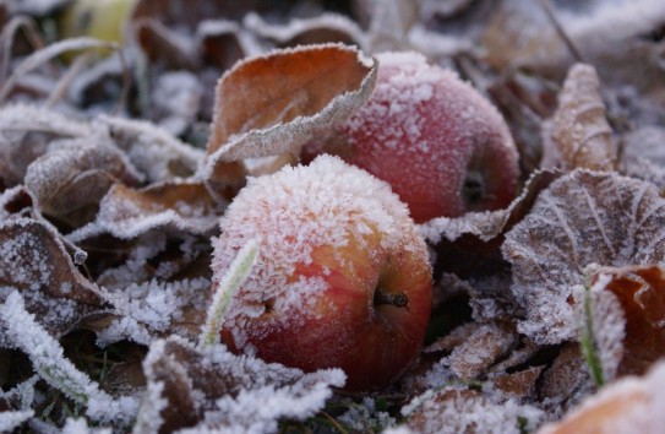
(1) So how far away from us is point x=434, y=171 in this picture? Tell me briefly.
Solution: Around 37.7 cm.
(2) Depth check: which is nearer the camera, the frost-covered leaf seen at x=284, y=102 or the frosty grass blade seen at x=228, y=291? Tell me briefly.
Solution: The frosty grass blade is closest.
(3) Which is closest to the camera between point x=50, y=121 and point x=298, y=234? Tell me briefly.
Solution: point x=298, y=234
